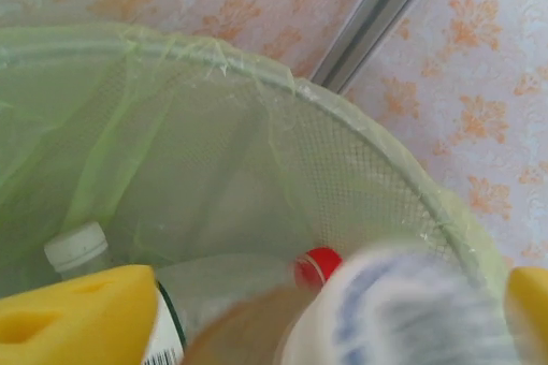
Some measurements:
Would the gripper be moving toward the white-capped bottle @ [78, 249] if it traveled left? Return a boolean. true
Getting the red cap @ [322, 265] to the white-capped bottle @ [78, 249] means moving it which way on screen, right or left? left
